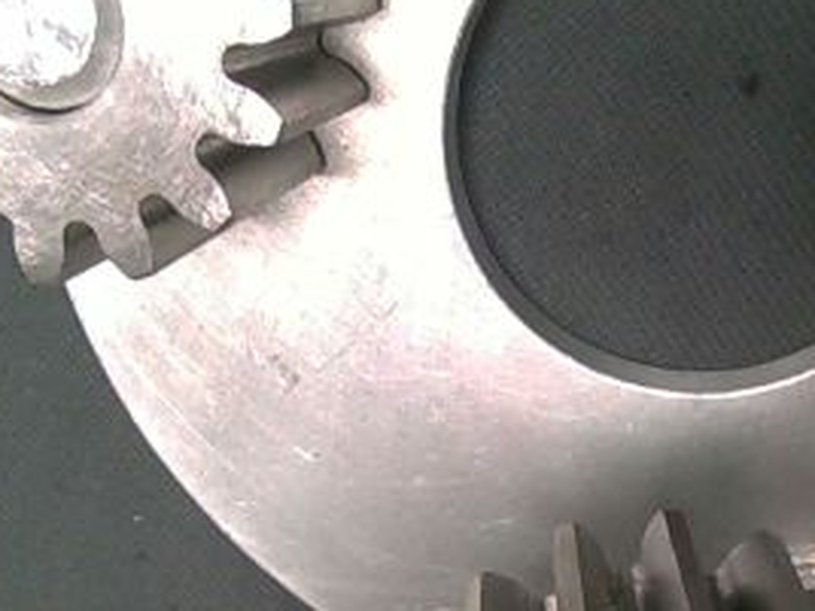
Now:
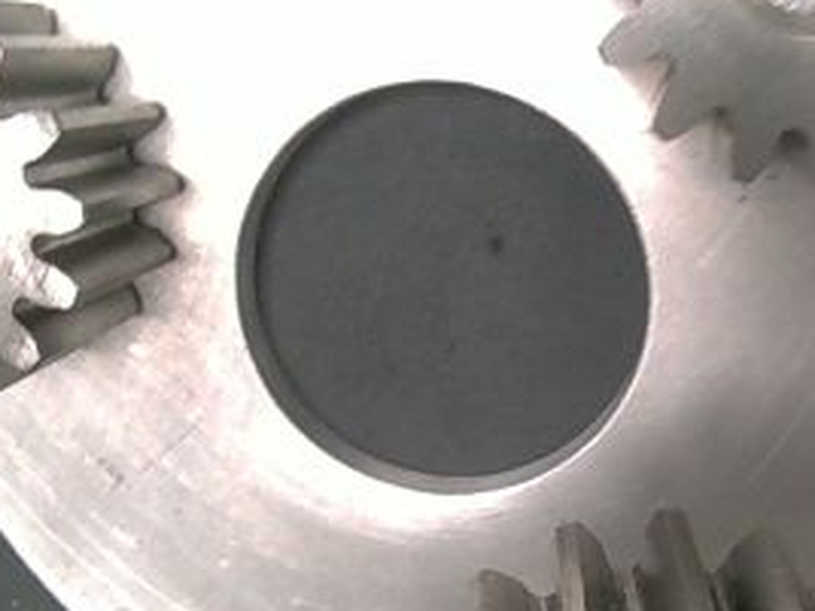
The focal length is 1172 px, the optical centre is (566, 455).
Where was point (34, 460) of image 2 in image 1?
[191, 358]
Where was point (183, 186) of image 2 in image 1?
[379, 3]
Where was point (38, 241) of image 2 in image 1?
[229, 56]
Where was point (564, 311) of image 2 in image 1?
out of view
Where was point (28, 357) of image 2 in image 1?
[216, 213]
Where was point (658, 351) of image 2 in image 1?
out of view
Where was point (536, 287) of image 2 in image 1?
[809, 139]
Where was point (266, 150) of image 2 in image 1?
out of view
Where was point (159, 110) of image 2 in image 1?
out of view
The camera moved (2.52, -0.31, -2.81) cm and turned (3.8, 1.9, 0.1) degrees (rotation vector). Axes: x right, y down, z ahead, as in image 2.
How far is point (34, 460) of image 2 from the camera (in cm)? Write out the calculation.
Match in image 1: (191, 358)
Lens distortion: small
Corrected for the turn = (191, 358) rotated by (-3.8, -1.9, -0.1) degrees = (149, 436)
Disparity in x = 149 - 34 = 115 px
Pixels from centre = 149 - 566 = -417 px
Depth = (focal length * move right - pixels from centre * move ahead) / disparity = (1172 * 2.52 - (-417) * (-2.81)) / 115 = (2953.44 - 1171.77) / 115 = 1781.67 / 115 = 15.5 cm
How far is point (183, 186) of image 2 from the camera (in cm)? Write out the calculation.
Match in image 1: (379, 3)
Lens distortion: small
Corrected for the turn = (379, 3) rotated by (-3.8, -1.9, -0.1) degrees = (343, 88)
Disparity in x = 343 - 183 = 160 px
Pixels from centre = 343 - 566 = -223 px
Depth = (focal length * move right - pixels from centre * move ahead) / disparity = (1172 * 2.52 - (-223) * (-2.81)) / 160 = (2953.44 - 626.63) / 160 = 2326.81 / 160 = 14.5 cm
